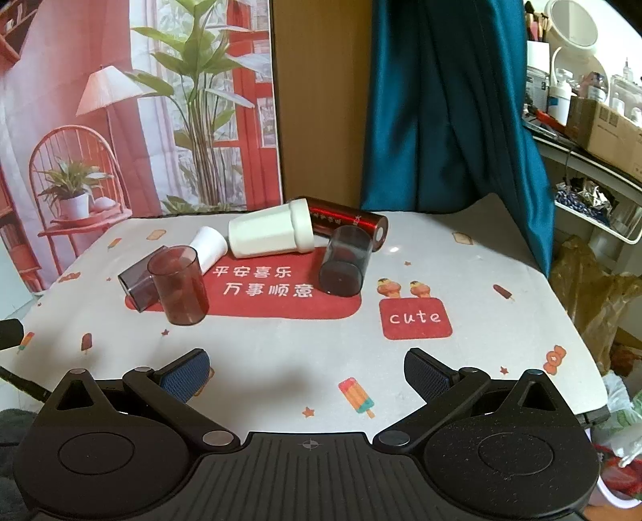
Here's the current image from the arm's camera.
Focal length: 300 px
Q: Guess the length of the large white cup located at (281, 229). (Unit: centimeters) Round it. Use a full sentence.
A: A ruler laid along the large white cup located at (281, 229) would read about 13 cm.
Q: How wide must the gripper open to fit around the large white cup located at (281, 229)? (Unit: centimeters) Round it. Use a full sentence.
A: From the image, the width of the large white cup located at (281, 229) is estimated at 7 cm.
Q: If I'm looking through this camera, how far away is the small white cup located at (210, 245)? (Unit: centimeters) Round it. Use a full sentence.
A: The distance from the camera to the small white cup located at (210, 245) is 46 cm.
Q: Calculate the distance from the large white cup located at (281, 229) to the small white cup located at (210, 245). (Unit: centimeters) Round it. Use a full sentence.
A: The real-world distance between the large white cup located at (281, 229) and the small white cup located at (210, 245) is approximately 12 cm.
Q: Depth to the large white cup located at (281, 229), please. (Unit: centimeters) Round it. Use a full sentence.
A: From the look of it, the large white cup located at (281, 229) is 46 cm from the camera.
